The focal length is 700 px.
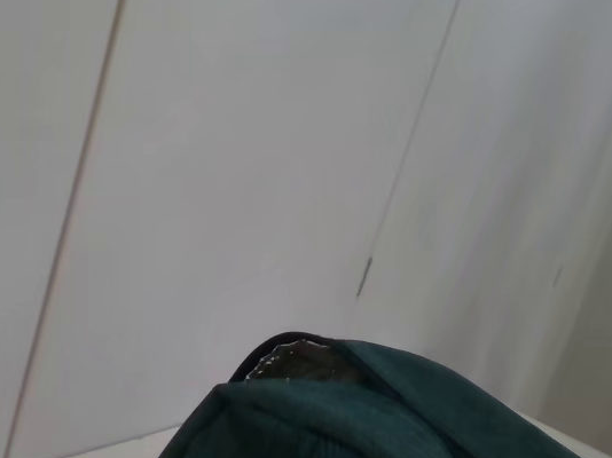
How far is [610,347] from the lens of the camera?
1559 mm

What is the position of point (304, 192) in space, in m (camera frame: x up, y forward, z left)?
(0.030, 0.570, 0.001)

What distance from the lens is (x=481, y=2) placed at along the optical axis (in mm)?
696

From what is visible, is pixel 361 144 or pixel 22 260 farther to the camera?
pixel 361 144

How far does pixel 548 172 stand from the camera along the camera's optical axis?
3.446ft

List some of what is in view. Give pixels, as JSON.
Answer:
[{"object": "bag", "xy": [382, 440]}]

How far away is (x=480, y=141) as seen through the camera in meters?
0.814

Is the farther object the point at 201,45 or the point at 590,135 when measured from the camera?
the point at 590,135

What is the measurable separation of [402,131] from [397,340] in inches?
11.14

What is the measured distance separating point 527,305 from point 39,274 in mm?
996

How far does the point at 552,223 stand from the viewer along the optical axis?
3.843 feet

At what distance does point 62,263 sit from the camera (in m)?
0.401

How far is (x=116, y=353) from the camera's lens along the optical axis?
0.465m

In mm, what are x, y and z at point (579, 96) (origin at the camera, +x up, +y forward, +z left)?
(192, 1037, -395)

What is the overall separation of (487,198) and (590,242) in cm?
63.3

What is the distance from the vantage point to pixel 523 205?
1.013m

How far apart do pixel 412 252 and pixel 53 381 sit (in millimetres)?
445
